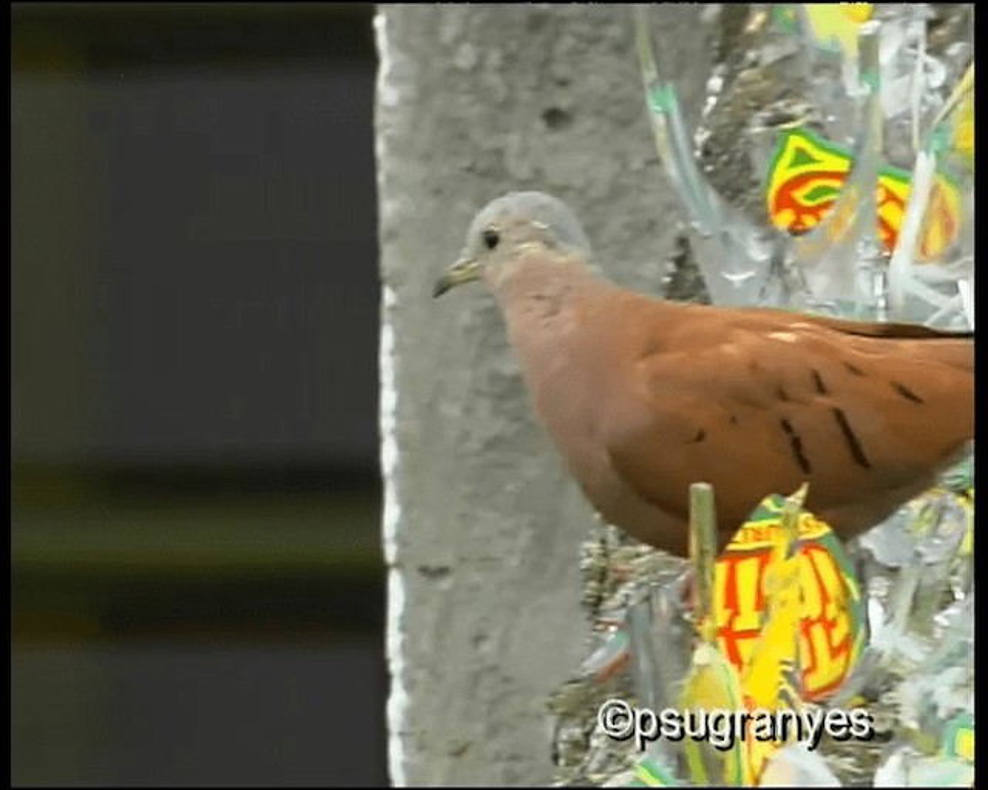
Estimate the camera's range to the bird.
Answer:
22.9 in
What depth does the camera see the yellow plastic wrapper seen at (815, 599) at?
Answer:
23.3 in
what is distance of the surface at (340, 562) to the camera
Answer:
25.8 in
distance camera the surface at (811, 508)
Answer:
23.1 in
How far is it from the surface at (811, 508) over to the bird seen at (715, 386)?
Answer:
1.4 in
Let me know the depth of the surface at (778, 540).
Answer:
23.1 in
